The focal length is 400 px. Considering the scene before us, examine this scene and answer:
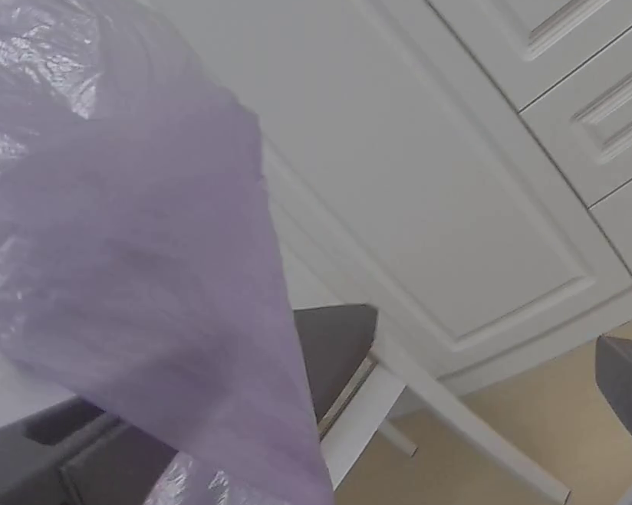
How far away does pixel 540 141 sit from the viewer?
1.534ft

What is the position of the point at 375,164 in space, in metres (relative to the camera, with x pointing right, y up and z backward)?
(0.088, 0.131, -0.584)

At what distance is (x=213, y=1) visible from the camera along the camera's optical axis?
0.535m

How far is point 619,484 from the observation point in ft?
1.406

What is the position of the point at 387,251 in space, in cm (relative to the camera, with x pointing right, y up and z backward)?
(11.9, 0.0, -66.8)

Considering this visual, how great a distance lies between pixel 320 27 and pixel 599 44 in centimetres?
38.2

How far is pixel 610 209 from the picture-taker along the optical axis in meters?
0.480

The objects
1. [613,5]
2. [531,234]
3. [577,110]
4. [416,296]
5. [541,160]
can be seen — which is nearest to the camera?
[613,5]

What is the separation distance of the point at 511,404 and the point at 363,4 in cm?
74.2

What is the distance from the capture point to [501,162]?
0.507m

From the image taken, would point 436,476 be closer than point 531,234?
No

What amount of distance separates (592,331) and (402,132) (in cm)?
50.1

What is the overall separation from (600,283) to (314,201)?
1.631 ft

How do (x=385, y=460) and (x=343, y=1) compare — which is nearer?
(x=343, y=1)

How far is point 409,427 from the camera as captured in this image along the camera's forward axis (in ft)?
2.944

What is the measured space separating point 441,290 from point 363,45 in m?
0.425

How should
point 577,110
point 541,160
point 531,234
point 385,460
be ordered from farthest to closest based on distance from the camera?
1. point 385,460
2. point 531,234
3. point 541,160
4. point 577,110

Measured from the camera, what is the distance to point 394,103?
520mm

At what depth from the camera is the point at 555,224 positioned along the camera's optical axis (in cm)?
52.7

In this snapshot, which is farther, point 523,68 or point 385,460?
point 385,460

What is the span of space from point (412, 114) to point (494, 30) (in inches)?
6.42

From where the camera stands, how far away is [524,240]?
56.2 cm

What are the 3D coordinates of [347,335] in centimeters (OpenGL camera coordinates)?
(2.9, -8.2, -39.9)
